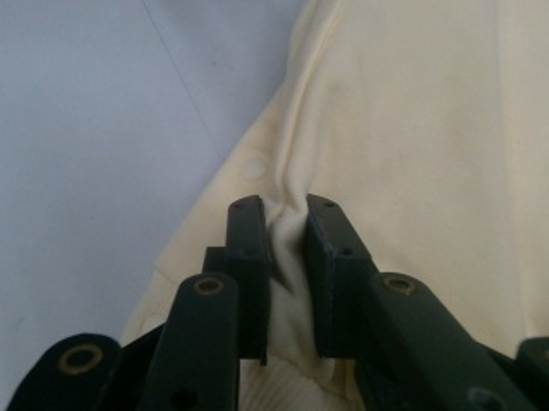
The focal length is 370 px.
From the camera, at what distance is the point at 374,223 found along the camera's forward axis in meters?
0.116

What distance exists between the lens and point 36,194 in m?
0.146

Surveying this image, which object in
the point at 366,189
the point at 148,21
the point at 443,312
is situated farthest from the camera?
the point at 148,21

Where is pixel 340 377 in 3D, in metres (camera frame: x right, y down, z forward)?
(0.016, 0.042, 0.091)

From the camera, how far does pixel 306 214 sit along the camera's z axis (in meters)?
0.100

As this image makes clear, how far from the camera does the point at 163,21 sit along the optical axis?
0.173 meters

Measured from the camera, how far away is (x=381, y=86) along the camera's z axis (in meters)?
0.142

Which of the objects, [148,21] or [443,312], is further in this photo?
[148,21]

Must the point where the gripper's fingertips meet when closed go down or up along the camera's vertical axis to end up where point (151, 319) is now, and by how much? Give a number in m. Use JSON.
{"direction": "down", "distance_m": 0.033}

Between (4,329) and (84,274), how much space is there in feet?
0.114

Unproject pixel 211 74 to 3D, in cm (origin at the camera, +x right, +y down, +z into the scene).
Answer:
(-2.8, -5.8, 16.4)

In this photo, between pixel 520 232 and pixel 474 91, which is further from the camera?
pixel 474 91

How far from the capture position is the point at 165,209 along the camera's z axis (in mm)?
145

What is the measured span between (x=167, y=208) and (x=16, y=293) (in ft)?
0.215

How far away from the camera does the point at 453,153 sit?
0.409ft

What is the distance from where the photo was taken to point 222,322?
0.060 meters

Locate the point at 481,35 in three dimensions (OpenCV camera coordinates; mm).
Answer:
(76, -63, 143)

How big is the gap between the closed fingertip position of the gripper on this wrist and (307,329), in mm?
33

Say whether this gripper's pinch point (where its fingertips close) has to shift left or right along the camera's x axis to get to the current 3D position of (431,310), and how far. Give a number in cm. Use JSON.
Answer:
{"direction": "right", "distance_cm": 2.7}

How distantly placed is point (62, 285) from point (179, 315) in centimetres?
9.9

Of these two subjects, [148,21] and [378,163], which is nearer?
[378,163]

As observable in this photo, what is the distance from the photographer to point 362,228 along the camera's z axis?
115 mm

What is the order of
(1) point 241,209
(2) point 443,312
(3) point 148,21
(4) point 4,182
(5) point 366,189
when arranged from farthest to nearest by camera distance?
(3) point 148,21 > (4) point 4,182 > (5) point 366,189 > (1) point 241,209 > (2) point 443,312

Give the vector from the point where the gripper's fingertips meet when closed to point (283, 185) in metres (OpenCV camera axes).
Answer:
(0.003, -0.013, 0.008)

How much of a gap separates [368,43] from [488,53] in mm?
42

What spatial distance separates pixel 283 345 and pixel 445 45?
0.125m

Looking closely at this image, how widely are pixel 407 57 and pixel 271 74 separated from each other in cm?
5.5
